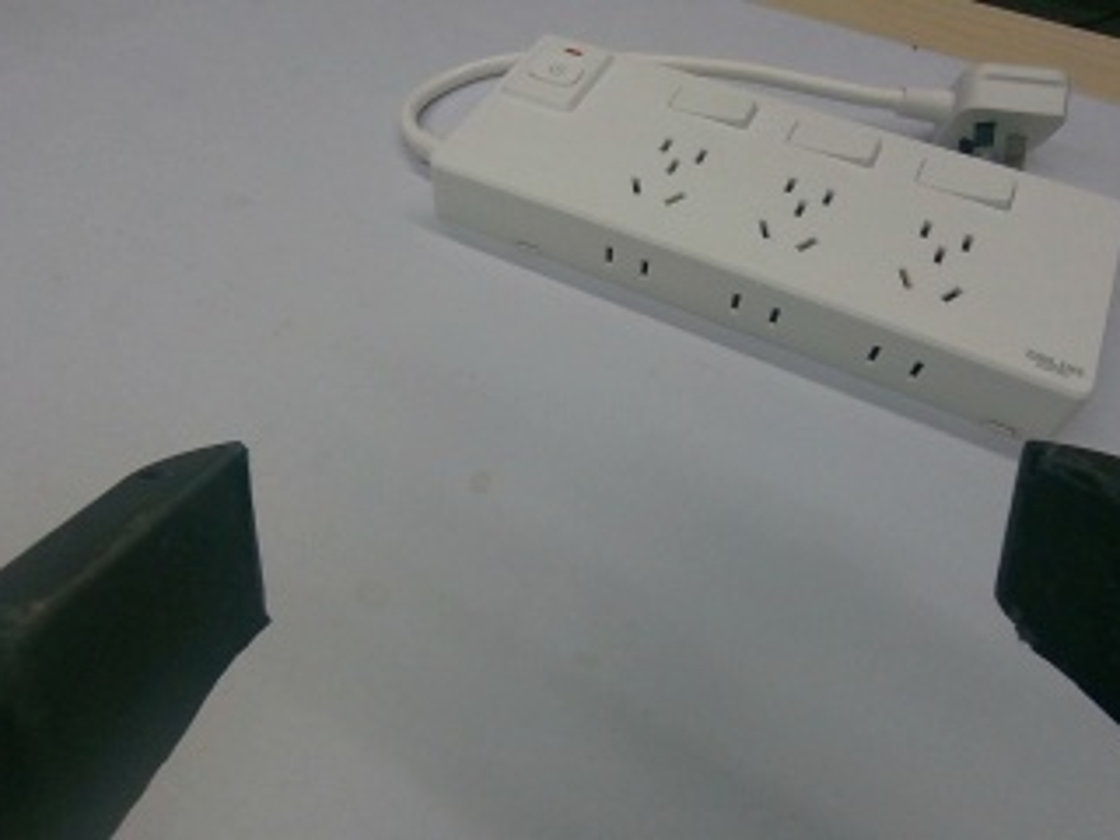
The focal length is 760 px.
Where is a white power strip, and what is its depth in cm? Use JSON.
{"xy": [908, 260], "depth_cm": 22.8}
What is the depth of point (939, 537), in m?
0.206
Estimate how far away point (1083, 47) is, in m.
0.367
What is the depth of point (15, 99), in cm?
32.1
